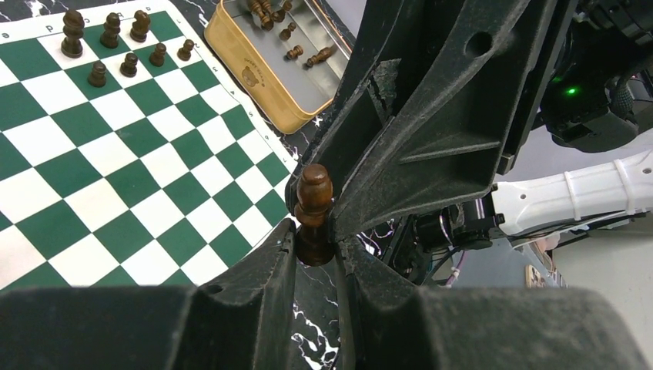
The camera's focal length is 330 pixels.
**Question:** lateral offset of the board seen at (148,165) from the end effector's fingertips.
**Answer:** left: 17.4 cm

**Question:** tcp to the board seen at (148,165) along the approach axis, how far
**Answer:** 15.3 cm

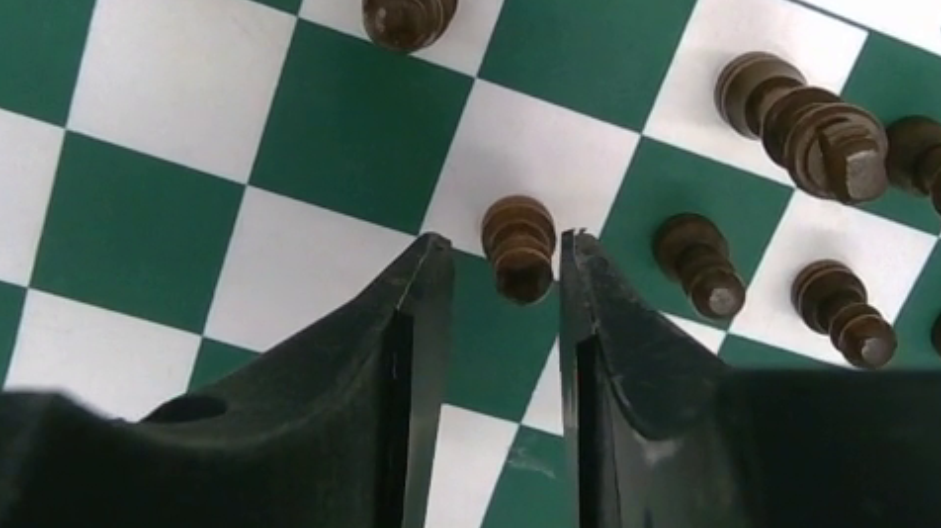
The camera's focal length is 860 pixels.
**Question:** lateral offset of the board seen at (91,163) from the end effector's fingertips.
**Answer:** left: 8.4 cm

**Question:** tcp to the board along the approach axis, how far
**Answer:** 2.8 cm

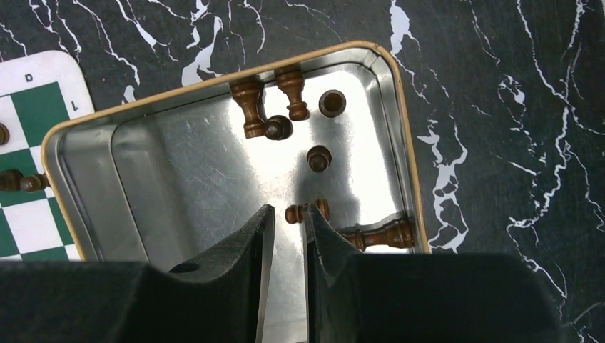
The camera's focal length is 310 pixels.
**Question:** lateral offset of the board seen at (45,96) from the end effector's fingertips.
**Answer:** left: 16.5 cm

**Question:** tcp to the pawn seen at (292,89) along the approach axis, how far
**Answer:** 6.9 cm

